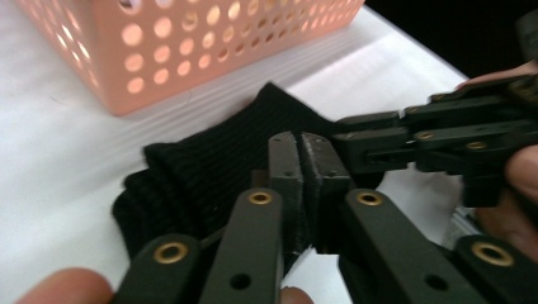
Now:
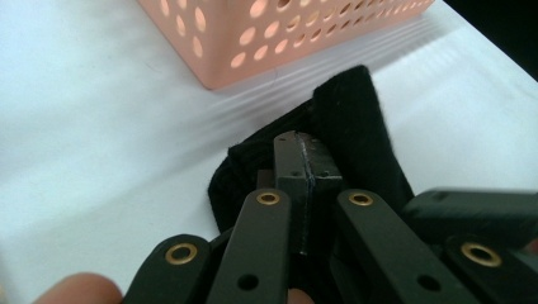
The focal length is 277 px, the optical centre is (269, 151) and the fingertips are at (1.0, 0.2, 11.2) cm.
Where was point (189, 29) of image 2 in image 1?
[83, 62]
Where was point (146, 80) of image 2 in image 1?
[50, 113]
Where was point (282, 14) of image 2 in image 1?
[166, 39]
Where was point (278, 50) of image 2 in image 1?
[182, 72]
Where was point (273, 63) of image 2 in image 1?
[185, 85]
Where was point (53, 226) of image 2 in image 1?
out of view
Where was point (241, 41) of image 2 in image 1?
[129, 67]
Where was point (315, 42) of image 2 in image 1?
[225, 62]
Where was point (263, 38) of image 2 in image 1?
[155, 63]
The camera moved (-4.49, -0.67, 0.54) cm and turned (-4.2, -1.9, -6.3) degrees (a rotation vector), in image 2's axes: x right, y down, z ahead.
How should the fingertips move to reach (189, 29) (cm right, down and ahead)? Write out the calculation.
Match in image 1: (83, 62)
Lens distortion: small
Corrected for the turn = (83, 62) rotated by (4.2, 1.9, 6.3) degrees = (103, 21)
Shift in x = 103 − 189 = -86 px
Pixels from centre = 103 − 269 = -166 px
Depth = (focal length × move right − pixels from centre × move ahead) ÷ shift = (277 × (-4.49) − (-166) × 0.54) ÷ (-86) = (-1243.73 − (-89.64)) ÷ (-86) = -1154.09 ÷ (-86) = 13.4 cm
Right of the camera = (x − centre x) × depth ÷ focal length = (189 − 269) × 13.4 ÷ 277 = -3.9 cm
Down from the camera = (y − centre y) × depth ÷ focal length = (29 − 151) × 13.4 ÷ 277 = -5.9 cm
Offset = (right, down, depth) − fingertips = (-3.9, -5.9, 13.4) − (1.0, 0.2, 11.2) = (-4.9, -6.1, 2.2) cm
Would the fingertips close on that exact spot? no
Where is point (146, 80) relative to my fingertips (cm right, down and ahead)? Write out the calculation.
Match in image 1: (50, 113)
Lens distortion: small
Corrected for the turn = (50, 113) rotated by (4.2, 1.9, 6.3) degrees = (68, 70)
Shift in x = 68 − 146 = -78 px
Pixels from centre = 68 − 269 = -201 px
Depth = (focal length × move right − pixels from centre × move ahead) ÷ shift = (277 × (-4.49) − (-201) × 0.54) ÷ (-78) = (-1243.73 − (-108.54)) ÷ (-78) = -1135.19 ÷ (-78) = 14.6 cm
Right of the camera = (x − centre x) × depth ÷ focal length = (146 − 269) × 14.6 ÷ 277 = -6.5 cm
Down from the camera = (y − centre y) × depth ÷ focal length = (80 − 151) × 14.6 ÷ 277 = -3.7 cm
Offset = (right, down, depth) − fingertips = (-6.5, -3.7, 14.6) − (1.0, 0.2, 11.2) = (-7.5, -3.9, 3.4) cm
Would the fingertips close on that exact spot? no
